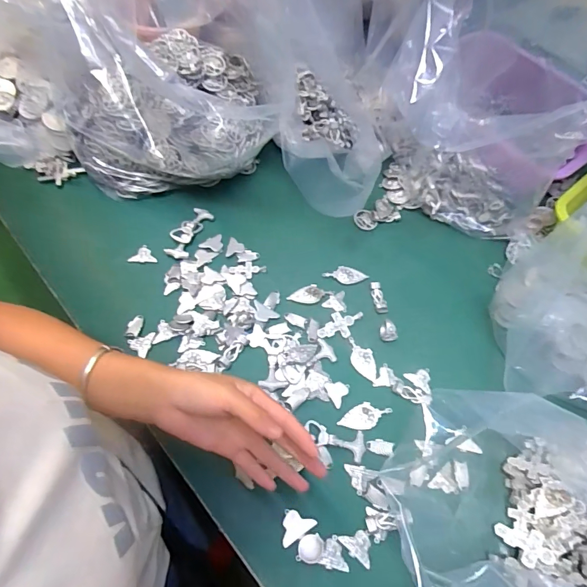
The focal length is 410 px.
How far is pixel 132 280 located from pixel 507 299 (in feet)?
1.570

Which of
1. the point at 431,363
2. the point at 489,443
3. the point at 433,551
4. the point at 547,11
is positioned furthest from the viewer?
the point at 547,11

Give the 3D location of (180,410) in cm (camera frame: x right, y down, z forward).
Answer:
(-9.4, 9.7, 34.3)

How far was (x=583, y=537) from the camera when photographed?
1.266 feet

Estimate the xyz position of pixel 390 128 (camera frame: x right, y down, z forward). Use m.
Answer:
(0.150, -0.255, 0.634)

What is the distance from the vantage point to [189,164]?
53.9cm

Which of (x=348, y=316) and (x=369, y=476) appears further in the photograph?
(x=348, y=316)

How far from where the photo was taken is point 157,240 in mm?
549

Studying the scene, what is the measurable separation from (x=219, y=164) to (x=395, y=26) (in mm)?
304

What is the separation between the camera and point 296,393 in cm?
45.7

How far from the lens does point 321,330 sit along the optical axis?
0.500 metres

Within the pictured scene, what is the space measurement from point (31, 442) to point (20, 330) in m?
0.166

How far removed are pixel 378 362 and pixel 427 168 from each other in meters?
0.300

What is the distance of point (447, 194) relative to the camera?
1.969 feet

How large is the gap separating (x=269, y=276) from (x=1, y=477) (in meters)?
0.365

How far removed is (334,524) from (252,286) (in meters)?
0.283

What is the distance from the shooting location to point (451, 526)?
40.5 centimetres

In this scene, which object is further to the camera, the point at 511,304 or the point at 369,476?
the point at 511,304

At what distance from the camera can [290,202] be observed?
608 millimetres

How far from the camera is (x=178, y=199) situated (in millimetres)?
595

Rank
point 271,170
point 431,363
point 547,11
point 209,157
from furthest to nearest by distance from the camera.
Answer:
point 547,11 → point 271,170 → point 209,157 → point 431,363

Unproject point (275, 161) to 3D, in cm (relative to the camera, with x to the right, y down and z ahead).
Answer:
(-2.7, -20.4, 63.8)

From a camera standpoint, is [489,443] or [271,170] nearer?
[489,443]
